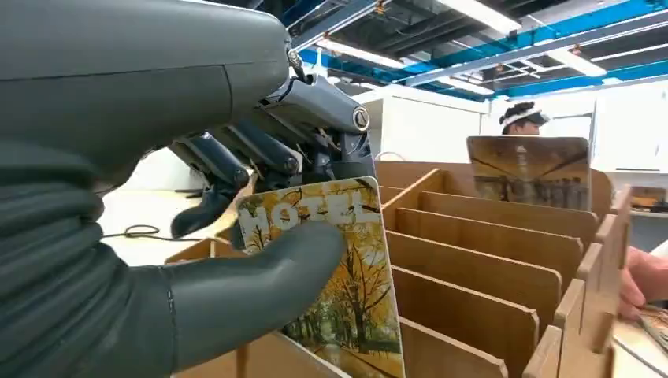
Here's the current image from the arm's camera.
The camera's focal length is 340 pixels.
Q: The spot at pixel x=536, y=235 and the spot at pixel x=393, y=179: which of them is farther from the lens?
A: The spot at pixel x=393, y=179.
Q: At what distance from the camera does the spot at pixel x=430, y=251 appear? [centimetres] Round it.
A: 15 cm.
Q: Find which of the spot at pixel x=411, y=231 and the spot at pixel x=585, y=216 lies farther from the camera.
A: The spot at pixel x=411, y=231.
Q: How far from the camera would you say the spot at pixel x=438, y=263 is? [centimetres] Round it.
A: 14 cm.
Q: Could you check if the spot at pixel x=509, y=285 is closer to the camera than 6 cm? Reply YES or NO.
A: NO.
